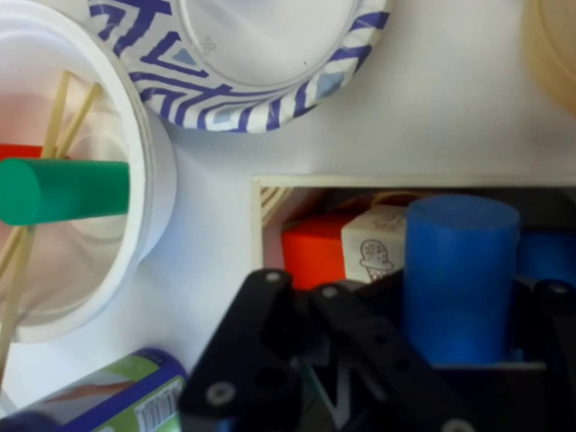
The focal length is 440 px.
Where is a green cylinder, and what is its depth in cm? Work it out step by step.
Position in the image: (45, 191)
Endpoints: (59, 159), (59, 221)
Size in the image = 221 - 159 = 62 px
True size ≈ 2.8 cm
Depth = focal length × true size / size in the image = 440 × 2.8 / 62 = 19.9 cm
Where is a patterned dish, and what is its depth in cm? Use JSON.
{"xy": [200, 99], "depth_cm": 20.6}
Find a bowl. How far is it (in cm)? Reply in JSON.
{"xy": [21, 42], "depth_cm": 21.1}
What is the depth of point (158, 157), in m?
0.207
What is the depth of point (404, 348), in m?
0.095
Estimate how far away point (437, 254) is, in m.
0.122
